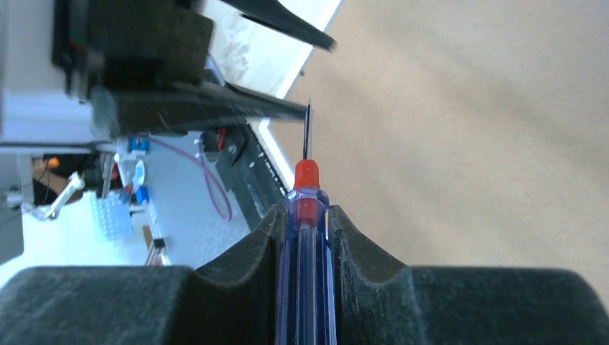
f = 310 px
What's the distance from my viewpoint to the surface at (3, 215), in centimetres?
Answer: Approx. 103.5 cm.
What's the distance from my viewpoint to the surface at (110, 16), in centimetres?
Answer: Approx. 12.9 cm.
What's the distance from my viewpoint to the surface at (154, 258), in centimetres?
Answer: Approx. 86.1 cm.
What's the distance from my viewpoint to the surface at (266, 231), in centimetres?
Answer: Approx. 10.6 cm.
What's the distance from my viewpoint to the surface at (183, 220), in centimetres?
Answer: Approx. 73.5 cm.
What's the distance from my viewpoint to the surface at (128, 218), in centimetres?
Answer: Approx. 232.9 cm.
